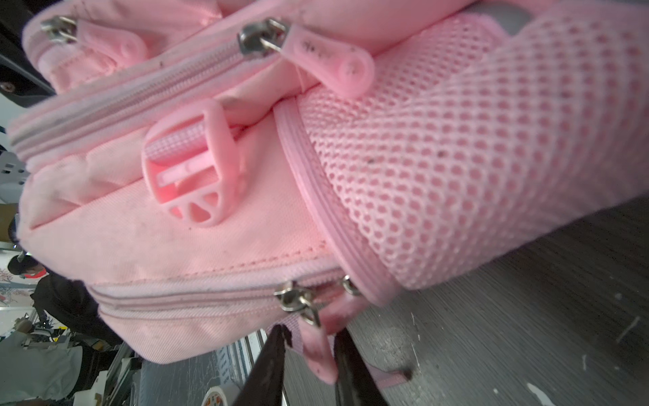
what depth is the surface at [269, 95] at 0.075 m
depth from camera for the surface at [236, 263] 0.080 m
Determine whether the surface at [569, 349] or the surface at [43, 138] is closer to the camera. the surface at [43, 138]
